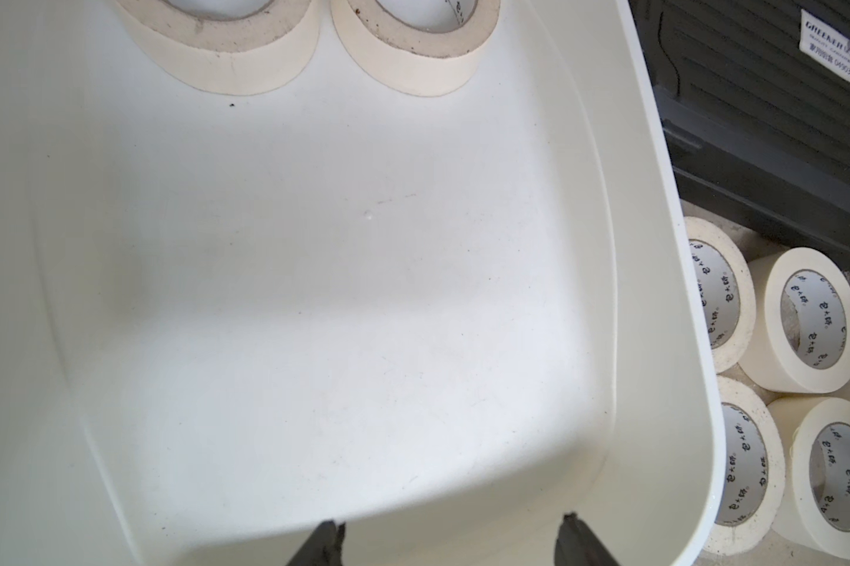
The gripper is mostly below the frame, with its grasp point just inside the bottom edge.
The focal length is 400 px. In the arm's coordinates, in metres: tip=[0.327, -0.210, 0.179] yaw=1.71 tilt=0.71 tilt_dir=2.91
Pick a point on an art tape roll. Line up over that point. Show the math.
Art tape roll: at (809, 310)
Spot straight below the gripper: (379, 455)
Error right in the image ≈ 0.396 m
Error up in the image ≈ 0.107 m
Image right, in the arm's axes = (cos(yaw), sin(yaw)) = (cos(1.71), sin(1.71)) = (-0.139, 0.990)
Image up, in the arm's axes = (-sin(yaw), cos(yaw)) = (-0.990, -0.139)
Move = error right · image right + error up · image up = 0.396 · (-0.139, 0.990) + 0.107 · (-0.990, -0.139) = (-0.161, 0.377) m
New position = tip + move = (0.327, -0.210) + (-0.161, 0.377) = (0.166, 0.167) m
Length of the move = √((-0.161)² + 0.377²) = 0.410 m
Lined up already (within 0.02 m)? 0.410 ≥ 0.02, so no
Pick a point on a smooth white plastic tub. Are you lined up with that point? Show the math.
Smooth white plastic tub: at (337, 299)
Spot straight below the gripper: (379, 455)
Error right in the image ≈ -0.030 m
Error up in the image ≈ 0.092 m
Image right, in the arm's axes = (cos(yaw), sin(yaw)) = (cos(1.71), sin(1.71)) = (-0.139, 0.990)
Image up, in the arm's axes = (-sin(yaw), cos(yaw)) = (-0.990, -0.139)
Move = error right · image right + error up · image up = -0.030 · (-0.139, 0.990) + 0.092 · (-0.990, -0.139) = (-0.087, -0.042) m
New position = tip + move = (0.327, -0.210) + (-0.087, -0.042) = (0.240, -0.252) m
Length of the move = √((-0.087)² + (-0.042)²) = 0.097 m
Lined up (within 0.02 m)? 0.097 ≥ 0.02, so no
